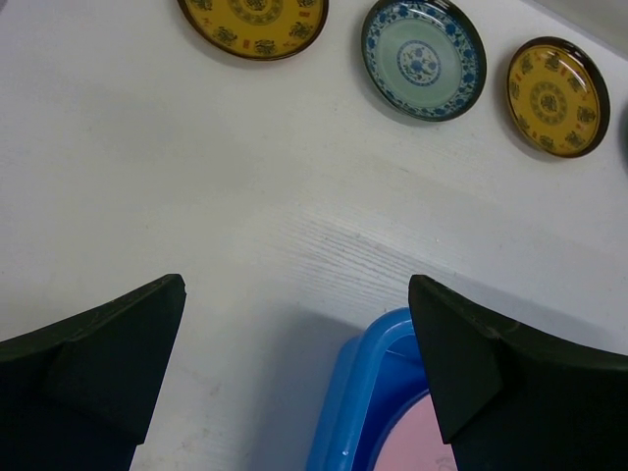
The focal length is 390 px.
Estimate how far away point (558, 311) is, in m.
0.435
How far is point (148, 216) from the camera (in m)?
0.337
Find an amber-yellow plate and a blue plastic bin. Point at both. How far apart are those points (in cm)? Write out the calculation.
Amber-yellow plate: at (559, 102), depth ≈ 46.7 cm
Blue plastic bin: at (349, 422), depth ≈ 23.6 cm
Difference across the image ≈ 39.6 cm
Depth difference = 46.7 - 23.6 = 23.1 cm
Straight-line distance = √(difference across the image² + depth difference²) = √(39.6² + 23.1²) = 45.8 cm
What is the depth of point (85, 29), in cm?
34.1
